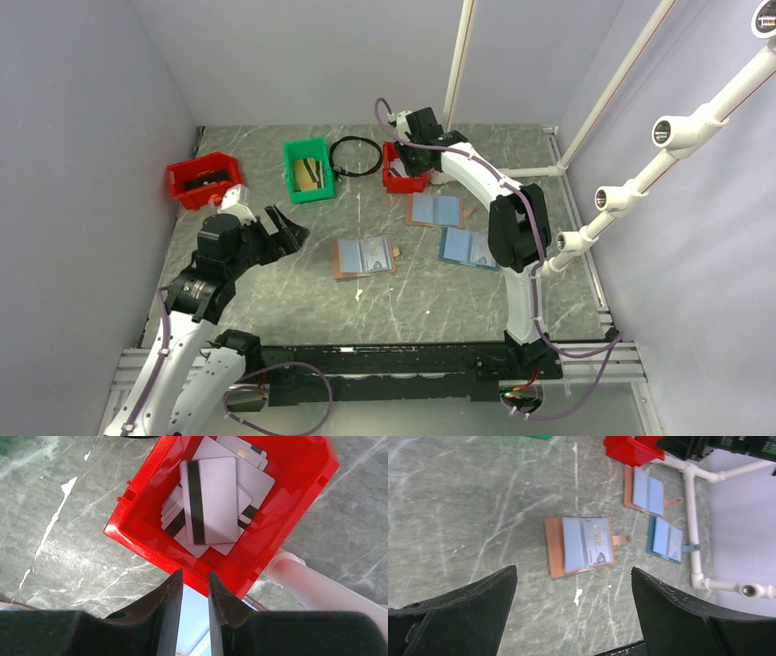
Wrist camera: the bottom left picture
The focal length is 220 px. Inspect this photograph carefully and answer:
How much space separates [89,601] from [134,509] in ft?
0.476

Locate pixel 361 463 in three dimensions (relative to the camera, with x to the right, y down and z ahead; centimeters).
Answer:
(18.7, -9.2, 23.2)

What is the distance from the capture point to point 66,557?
242 millimetres

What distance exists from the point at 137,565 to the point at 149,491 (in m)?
0.101

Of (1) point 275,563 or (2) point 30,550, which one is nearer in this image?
(1) point 275,563

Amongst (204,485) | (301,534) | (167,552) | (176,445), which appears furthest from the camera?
(301,534)

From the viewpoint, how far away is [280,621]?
0.104ft

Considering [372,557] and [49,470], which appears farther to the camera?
[372,557]

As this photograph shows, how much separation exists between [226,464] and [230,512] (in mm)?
48

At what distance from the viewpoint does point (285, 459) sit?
218mm

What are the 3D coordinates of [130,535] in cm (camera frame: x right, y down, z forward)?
(-4.7, -0.8, 16.3)

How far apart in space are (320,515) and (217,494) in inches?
4.90

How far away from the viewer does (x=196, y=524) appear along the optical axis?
0.753ft

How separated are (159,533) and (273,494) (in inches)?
4.86

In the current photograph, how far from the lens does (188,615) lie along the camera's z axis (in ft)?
0.794

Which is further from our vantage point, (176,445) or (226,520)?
(226,520)

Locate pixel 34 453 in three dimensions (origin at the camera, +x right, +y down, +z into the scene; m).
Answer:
(-0.159, -0.093, 0.221)

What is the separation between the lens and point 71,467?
0.738 ft

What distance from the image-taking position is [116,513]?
0.158 metres

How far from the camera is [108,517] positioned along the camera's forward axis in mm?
235

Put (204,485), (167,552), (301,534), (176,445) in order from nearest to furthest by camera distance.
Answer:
(176,445) < (167,552) < (204,485) < (301,534)

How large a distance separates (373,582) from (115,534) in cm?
30.3

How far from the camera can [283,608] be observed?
261 millimetres
